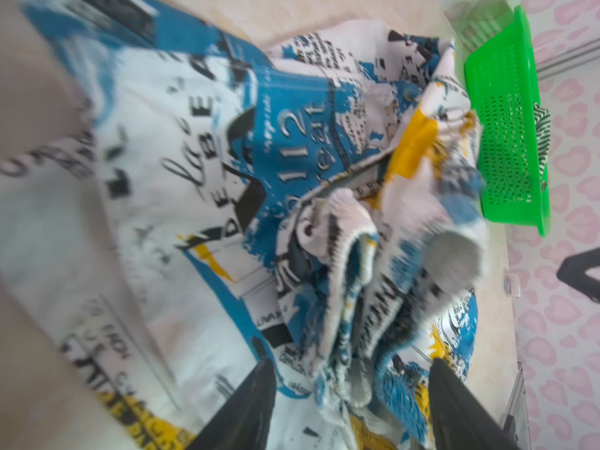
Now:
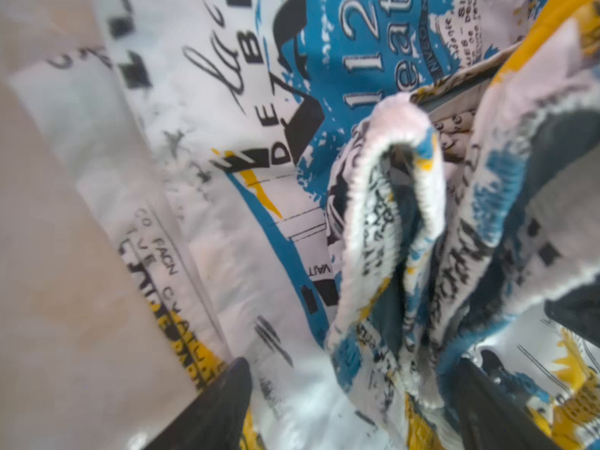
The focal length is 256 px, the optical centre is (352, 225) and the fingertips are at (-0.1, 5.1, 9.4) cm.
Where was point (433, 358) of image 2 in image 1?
[364, 369]
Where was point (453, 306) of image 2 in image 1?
[379, 330]
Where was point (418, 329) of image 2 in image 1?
[350, 347]
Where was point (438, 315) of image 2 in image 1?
[367, 337]
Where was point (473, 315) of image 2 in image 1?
[394, 332]
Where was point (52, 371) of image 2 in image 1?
out of view
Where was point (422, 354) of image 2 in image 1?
[354, 366]
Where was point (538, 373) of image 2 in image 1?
[420, 359]
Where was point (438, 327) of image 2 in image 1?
[369, 346]
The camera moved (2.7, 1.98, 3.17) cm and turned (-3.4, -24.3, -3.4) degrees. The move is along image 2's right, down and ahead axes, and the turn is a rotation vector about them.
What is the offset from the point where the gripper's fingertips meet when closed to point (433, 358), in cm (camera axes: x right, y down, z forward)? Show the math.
Same point in image 1: (364, 369)
Lens distortion: small
Corrected for the turn = (364, 369) rotated by (3.4, 24.3, 3.4) degrees = (470, 368)
Disparity in x = 470 - 433 = 37 px
Pixels from centre = 470 - 352 = 118 px
Depth = (focal length * move right - pixels from centre * move ahead) / disparity = (256 * 2.7 - 118 * 3.17) / 37 = (691.2 - 374.06) / 37 = 317.14 / 37 = 8.6 cm
Right of the camera: about 2.7 cm
Down from the camera: about 4.1 cm
From the fingertips = (right, down, depth) - fingertips = (2.7, 4.1, 8.6) - (-0.1, 5.1, 9.4) = (2.8, -1.0, -0.8) cm
Between the fingers? maybe
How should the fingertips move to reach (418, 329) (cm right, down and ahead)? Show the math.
Same point in image 1: (350, 347)
Lens distortion: small
Corrected for the turn = (350, 347) rotated by (3.4, 24.3, 3.4) degrees = (456, 341)
Disparity in x = 456 - 418 = 38 px
Pixels from centre = 456 - 352 = 104 px
Depth = (focal length * move right - pixels from centre * move ahead) / disparity = (256 * 2.7 - 104 * 3.17) / 38 = (691.2 - 329.68) / 38 = 361.52 / 38 = 9.5 cm
Right of the camera: about 2.5 cm
Down from the camera: about 3.6 cm
From the fingertips = (right, down, depth) - fingertips = (2.5, 3.6, 9.5) - (-0.1, 5.1, 9.4) = (2.6, -1.5, 0.1) cm
Between the fingers? maybe
